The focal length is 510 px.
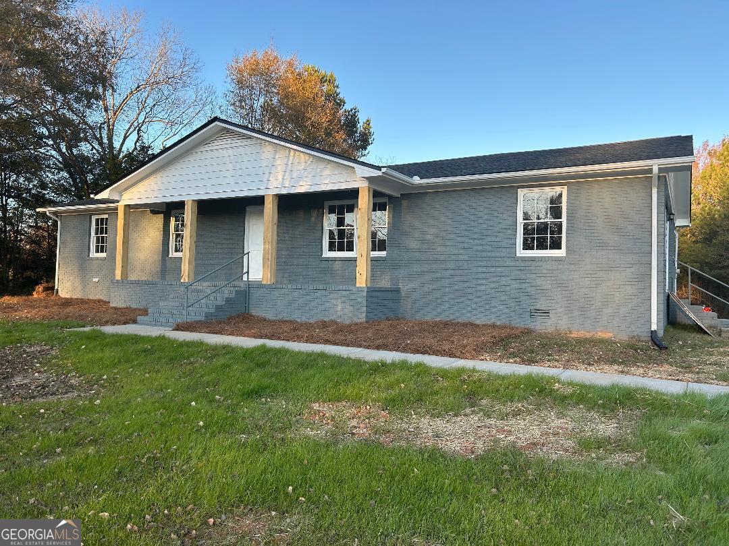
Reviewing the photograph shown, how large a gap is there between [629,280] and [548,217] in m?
2.04

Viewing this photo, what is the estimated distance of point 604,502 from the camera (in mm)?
2961

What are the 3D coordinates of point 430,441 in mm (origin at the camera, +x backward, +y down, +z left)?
(-4109, 1361, -537)

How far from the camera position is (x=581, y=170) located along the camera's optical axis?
391 inches

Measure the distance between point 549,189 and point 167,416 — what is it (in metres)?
8.98

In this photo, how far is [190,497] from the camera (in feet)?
10.2

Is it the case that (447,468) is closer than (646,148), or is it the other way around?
(447,468)

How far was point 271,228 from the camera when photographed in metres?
12.4

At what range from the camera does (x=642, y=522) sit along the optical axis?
276 centimetres

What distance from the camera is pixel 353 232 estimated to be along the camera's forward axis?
13156 millimetres

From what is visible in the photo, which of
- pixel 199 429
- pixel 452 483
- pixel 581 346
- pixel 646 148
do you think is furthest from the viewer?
pixel 646 148

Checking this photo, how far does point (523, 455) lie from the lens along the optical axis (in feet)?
12.2

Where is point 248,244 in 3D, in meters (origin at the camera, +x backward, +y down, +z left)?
(-14.62, -0.82, 3.35)

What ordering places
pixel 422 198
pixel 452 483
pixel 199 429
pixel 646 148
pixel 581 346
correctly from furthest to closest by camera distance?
pixel 422 198
pixel 646 148
pixel 581 346
pixel 199 429
pixel 452 483

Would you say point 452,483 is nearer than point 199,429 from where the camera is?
Yes

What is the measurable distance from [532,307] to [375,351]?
428 cm

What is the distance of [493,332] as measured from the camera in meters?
9.66

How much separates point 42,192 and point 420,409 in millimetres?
25093

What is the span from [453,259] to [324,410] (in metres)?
7.33

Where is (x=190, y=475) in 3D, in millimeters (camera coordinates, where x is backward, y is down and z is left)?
(-3398, 1356, 1162)

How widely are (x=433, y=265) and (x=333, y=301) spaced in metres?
2.53

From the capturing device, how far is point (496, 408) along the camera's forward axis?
5012 millimetres

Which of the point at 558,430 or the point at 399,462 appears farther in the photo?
the point at 558,430
